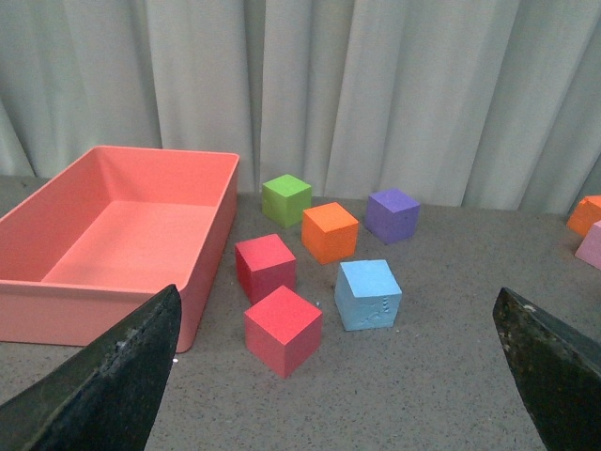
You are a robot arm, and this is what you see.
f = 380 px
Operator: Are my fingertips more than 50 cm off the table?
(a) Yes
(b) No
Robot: (b)
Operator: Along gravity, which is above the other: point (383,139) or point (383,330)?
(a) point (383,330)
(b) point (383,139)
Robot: (b)
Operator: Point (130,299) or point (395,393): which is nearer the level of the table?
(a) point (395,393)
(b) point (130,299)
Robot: (a)
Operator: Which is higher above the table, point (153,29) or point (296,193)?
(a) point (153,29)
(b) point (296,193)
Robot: (a)
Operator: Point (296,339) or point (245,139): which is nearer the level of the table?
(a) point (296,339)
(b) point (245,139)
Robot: (a)
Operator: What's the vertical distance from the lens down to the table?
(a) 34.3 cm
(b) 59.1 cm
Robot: (a)
